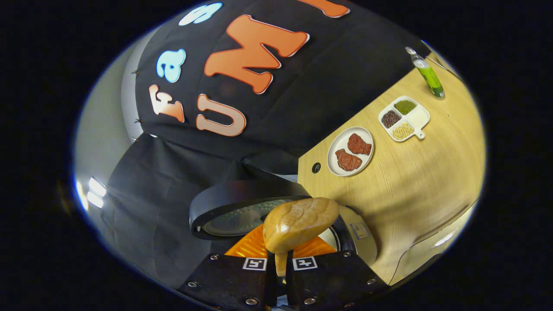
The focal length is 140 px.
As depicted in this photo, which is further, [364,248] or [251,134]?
[251,134]

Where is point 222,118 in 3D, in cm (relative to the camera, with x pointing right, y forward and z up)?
(-31.7, 71.9, 26.4)

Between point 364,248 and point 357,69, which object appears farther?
point 357,69

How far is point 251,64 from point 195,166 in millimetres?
861

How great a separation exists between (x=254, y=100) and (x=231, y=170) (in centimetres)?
64.4

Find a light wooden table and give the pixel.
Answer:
(414,185)

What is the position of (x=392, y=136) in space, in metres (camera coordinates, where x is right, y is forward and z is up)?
(0.371, 0.327, 0.081)

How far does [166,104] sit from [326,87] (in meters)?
0.936

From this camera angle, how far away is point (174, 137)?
86.1cm

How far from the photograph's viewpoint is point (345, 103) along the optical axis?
556 mm

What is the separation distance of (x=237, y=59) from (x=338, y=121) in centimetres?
60.2

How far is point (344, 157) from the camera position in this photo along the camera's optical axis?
0.508m

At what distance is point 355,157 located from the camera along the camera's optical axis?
17.94 inches

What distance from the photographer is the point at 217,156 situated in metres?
1.044

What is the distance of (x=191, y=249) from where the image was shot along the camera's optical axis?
0.537 metres

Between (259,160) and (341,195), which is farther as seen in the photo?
(259,160)

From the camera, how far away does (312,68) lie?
1.435ft

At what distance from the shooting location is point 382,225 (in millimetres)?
248
